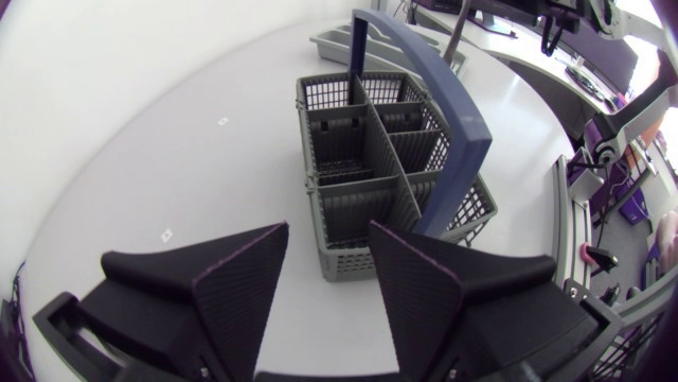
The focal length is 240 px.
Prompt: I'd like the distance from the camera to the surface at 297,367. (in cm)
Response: 18.5 centimeters

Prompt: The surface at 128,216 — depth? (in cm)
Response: 28.6 centimeters

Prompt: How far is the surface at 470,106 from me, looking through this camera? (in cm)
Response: 9.6 centimeters

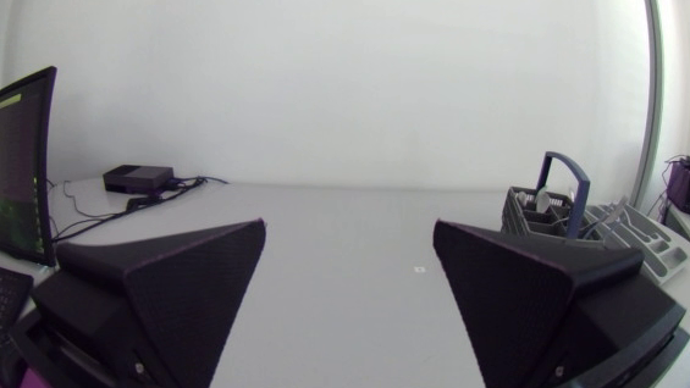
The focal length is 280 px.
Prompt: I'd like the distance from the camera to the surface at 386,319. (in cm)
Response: 35.2 centimeters

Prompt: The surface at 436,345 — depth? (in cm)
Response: 30.1 centimeters

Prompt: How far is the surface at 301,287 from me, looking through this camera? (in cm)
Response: 40.9 centimeters

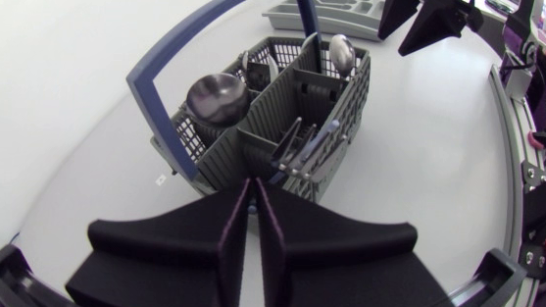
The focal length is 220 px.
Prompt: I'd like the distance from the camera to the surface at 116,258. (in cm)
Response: 3.7 centimeters

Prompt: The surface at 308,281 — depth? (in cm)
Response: 3.9 centimeters

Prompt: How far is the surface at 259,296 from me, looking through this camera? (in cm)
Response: 20.0 centimeters

